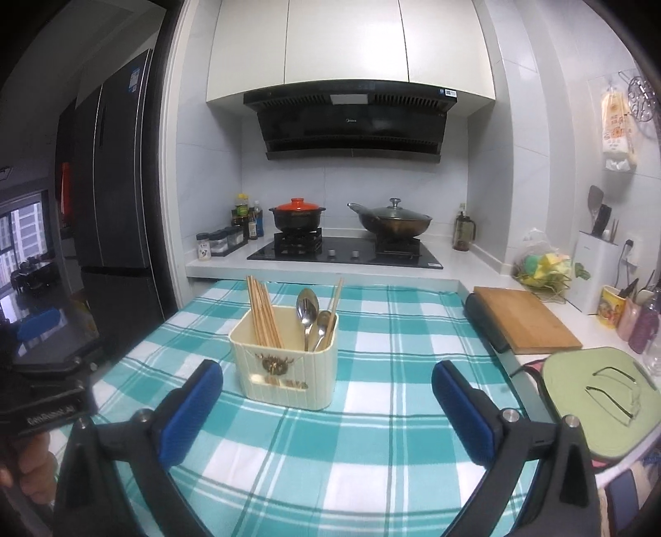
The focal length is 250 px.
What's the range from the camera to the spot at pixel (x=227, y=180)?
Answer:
~115.1 centimeters.
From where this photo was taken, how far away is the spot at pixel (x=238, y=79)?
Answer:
~77.0 centimeters.
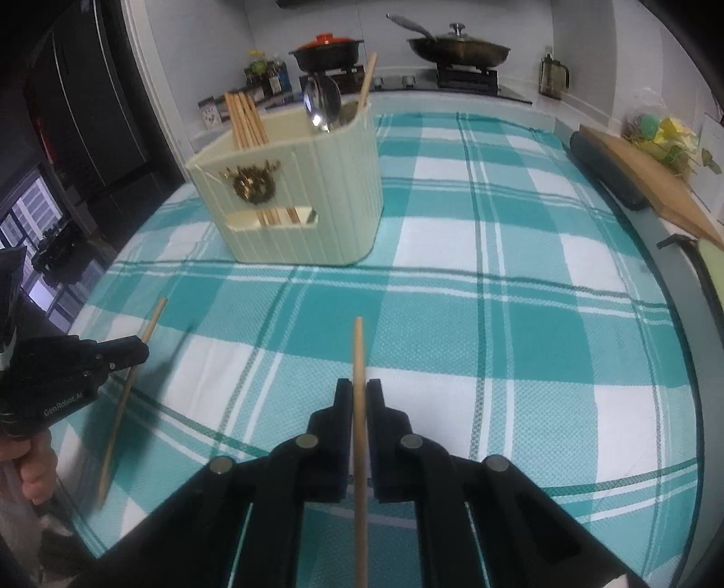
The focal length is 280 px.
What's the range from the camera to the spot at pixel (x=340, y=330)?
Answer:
~21.0 centimeters.
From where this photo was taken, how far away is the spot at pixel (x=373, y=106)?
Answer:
~51.0 centimeters.
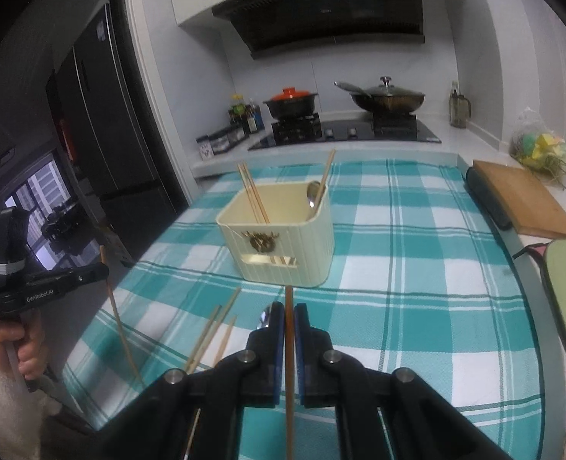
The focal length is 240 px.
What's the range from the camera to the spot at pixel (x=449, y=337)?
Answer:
~22.7 centimeters.
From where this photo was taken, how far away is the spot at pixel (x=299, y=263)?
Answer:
~33.4 centimeters.
